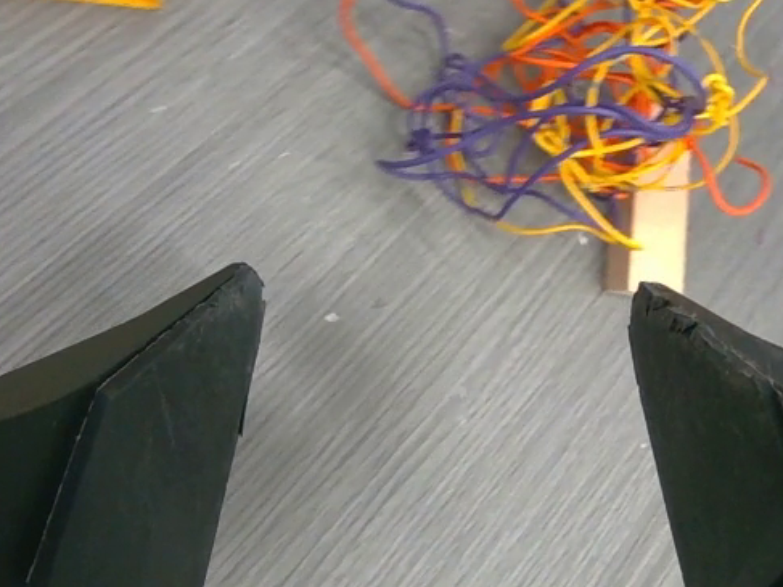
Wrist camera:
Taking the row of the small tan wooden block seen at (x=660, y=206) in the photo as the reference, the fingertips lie below it.
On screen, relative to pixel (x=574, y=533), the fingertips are higher.
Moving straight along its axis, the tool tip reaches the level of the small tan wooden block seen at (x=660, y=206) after 0.079 meters.
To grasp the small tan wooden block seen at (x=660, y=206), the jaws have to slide right.
